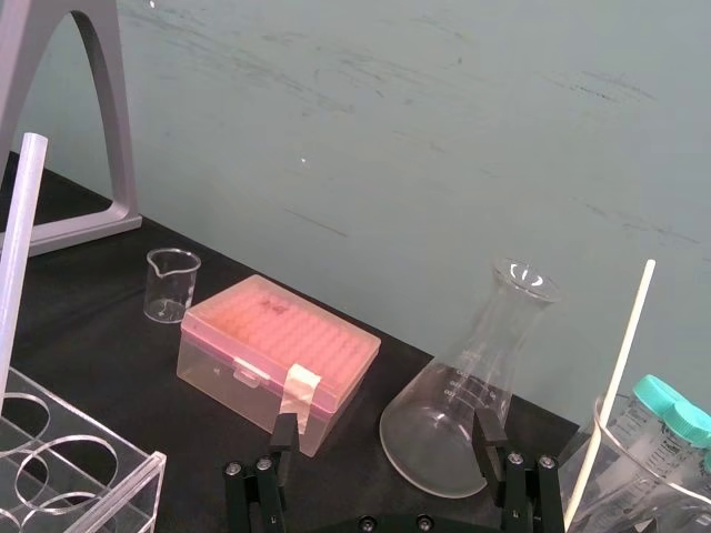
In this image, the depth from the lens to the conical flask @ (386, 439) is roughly 302 mm.
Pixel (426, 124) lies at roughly 607 mm from the camera.
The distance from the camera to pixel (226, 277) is 435 mm.
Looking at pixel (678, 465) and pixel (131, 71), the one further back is pixel (131, 71).
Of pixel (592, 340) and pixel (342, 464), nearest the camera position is pixel (342, 464).
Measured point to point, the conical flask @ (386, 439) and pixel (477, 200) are 410 mm apart.
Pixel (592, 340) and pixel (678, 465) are 411 mm apart.
